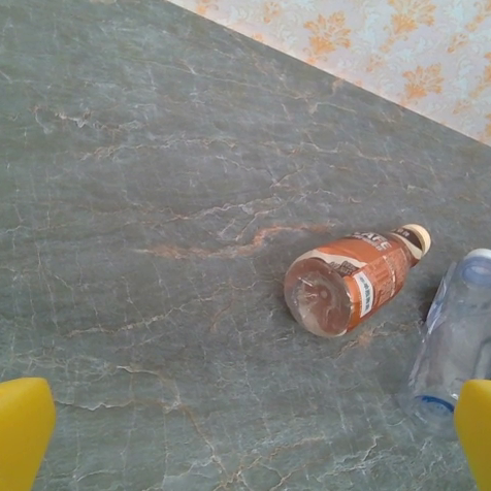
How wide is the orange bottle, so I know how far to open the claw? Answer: 0.054 m
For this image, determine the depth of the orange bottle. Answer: 0.248 m
